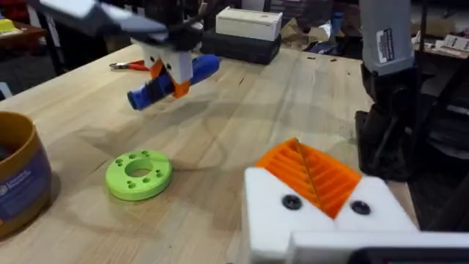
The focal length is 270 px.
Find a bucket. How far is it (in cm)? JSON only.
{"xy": [20, 180], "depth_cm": 28.3}
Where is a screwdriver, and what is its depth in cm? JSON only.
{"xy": [170, 81], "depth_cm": 45.7}
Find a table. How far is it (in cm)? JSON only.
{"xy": [242, 110], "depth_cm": 56.8}
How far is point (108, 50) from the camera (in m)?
2.546
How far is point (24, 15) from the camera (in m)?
3.504
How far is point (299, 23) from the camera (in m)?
1.680
